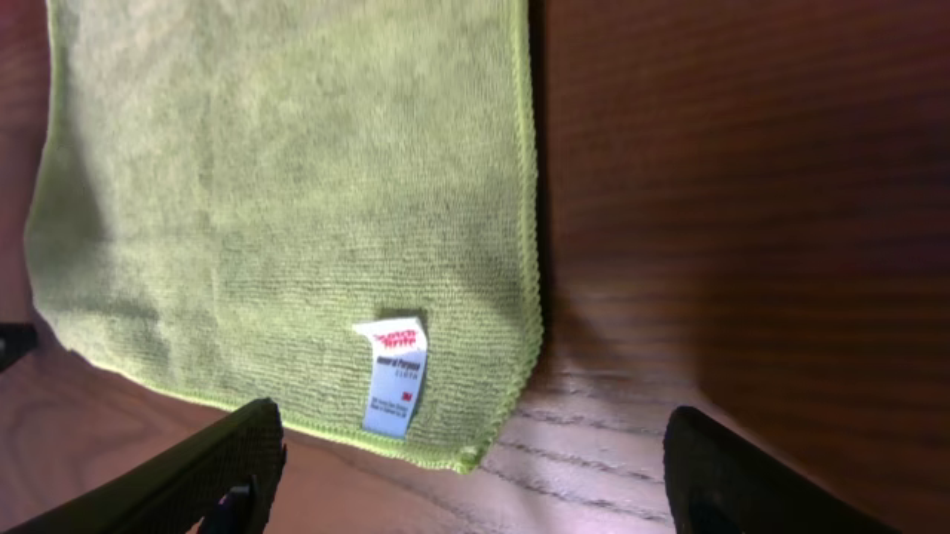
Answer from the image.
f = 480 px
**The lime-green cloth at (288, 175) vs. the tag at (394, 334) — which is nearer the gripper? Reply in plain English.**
Of the lime-green cloth and the tag at (394, 334), the one the claw is nearest to is the tag.

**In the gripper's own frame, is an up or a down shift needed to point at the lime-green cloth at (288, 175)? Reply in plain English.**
In the gripper's own frame, the vertical direction toward the lime-green cloth at (288, 175) is up.

